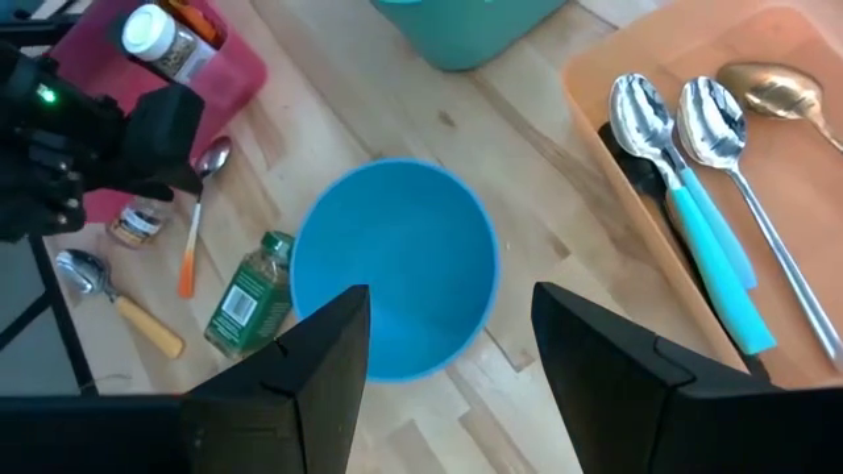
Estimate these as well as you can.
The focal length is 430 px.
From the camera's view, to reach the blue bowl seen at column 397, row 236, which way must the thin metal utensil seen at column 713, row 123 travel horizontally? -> left
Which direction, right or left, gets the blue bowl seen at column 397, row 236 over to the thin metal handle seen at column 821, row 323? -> right
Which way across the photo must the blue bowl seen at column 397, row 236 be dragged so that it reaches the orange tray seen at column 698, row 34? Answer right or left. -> right
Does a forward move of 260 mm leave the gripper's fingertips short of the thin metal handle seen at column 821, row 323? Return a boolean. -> false
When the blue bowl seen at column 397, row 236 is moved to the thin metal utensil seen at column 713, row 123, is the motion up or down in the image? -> up
